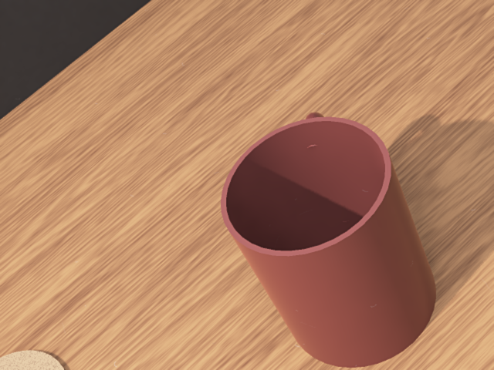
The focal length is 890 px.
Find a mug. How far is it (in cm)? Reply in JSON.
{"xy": [350, 274], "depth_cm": 44.0}
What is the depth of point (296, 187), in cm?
51.5
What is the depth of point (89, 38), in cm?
80.0
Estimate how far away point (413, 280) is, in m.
0.477
